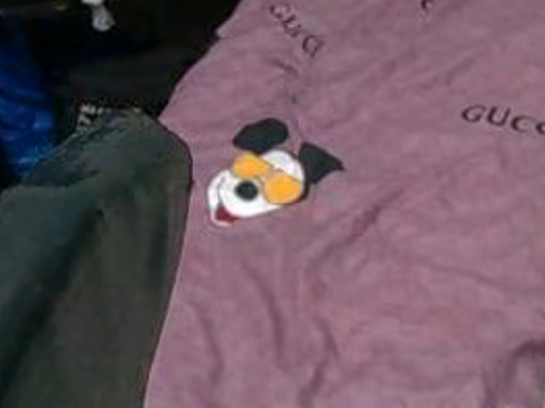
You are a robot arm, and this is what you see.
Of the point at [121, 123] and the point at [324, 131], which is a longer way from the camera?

The point at [324, 131].

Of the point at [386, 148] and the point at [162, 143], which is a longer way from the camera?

The point at [386, 148].

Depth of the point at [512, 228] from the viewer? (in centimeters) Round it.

Approximately 62 centimetres.

